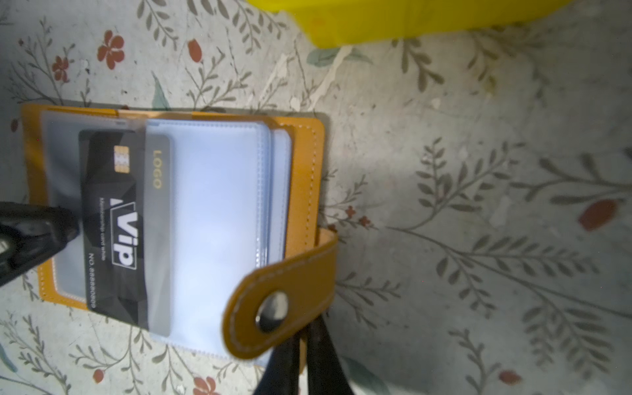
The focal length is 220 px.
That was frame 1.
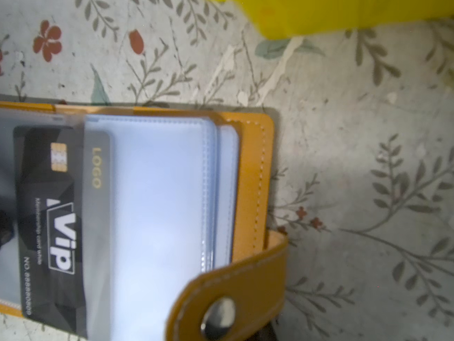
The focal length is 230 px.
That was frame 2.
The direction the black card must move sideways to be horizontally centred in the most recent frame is right.
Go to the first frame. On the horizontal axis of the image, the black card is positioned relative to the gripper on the left.
